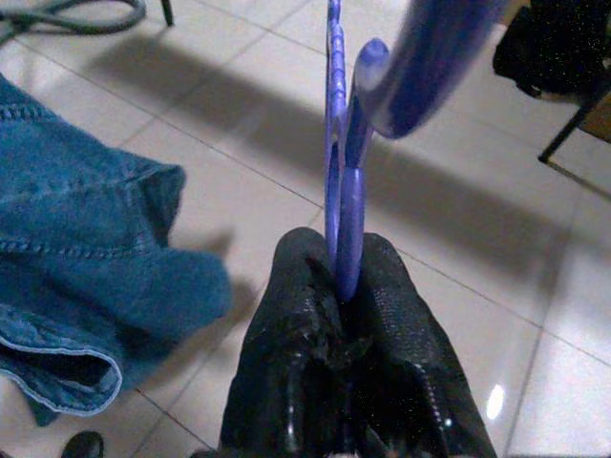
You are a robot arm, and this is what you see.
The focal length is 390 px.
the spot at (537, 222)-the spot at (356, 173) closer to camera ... The spot at (356, 173)
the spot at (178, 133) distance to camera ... 104 cm
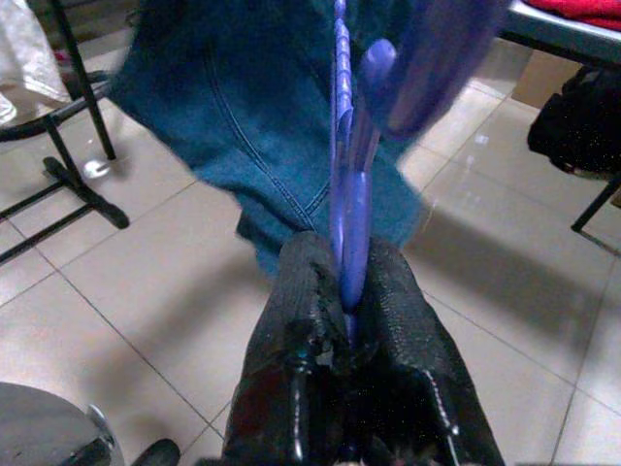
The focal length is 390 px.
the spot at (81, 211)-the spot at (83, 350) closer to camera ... The spot at (83, 350)
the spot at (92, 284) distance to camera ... 94 cm
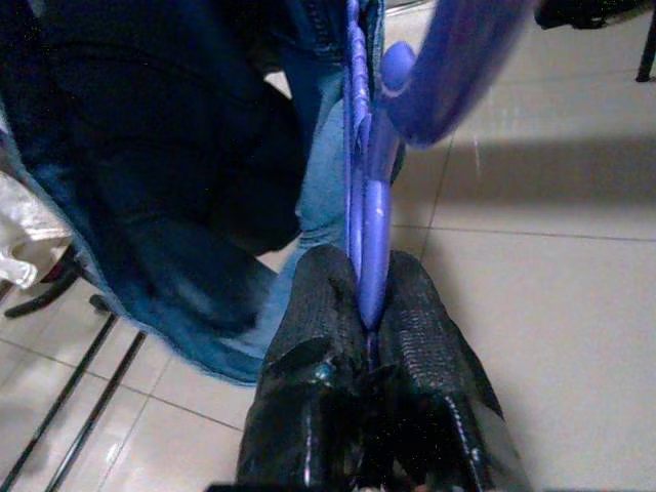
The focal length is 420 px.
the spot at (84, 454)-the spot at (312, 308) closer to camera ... The spot at (312, 308)
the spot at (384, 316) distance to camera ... 7 cm
